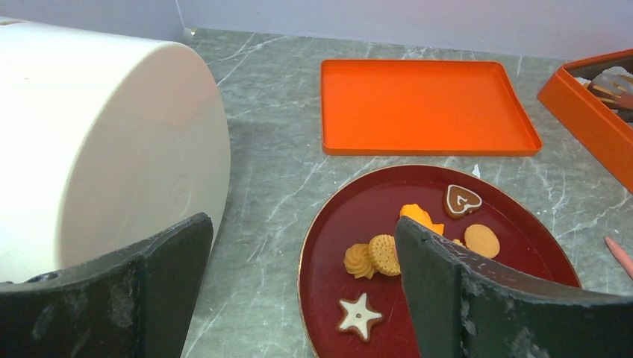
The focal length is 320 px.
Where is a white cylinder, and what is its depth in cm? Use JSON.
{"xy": [115, 148], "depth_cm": 18.3}
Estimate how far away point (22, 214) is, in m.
0.15
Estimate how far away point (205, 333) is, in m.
0.33
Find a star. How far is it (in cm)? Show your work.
Pixel: (361, 317)
Opposite edges: (340, 307), (377, 322)
Apparent size = sqrt((377 - 340)**2 + (322 - 307)**2) = 40 px
Real size ~ 4.1 cm
Distance from the camera = focal length * real size / apparent size = 320 * 4.1 / 40 = 32.8 cm
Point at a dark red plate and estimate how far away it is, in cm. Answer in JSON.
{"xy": [357, 216], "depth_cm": 40.6}
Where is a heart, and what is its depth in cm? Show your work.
Pixel: (462, 201)
Opposite edges: (445, 196), (475, 211)
Apparent size = sqrt((475 - 445)**2 + (211 - 196)**2) = 34 px
Real size ~ 4.1 cm
Distance from the camera = focal length * real size / apparent size = 320 * 4.1 / 34 = 38.6 cm
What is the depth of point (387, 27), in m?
0.59
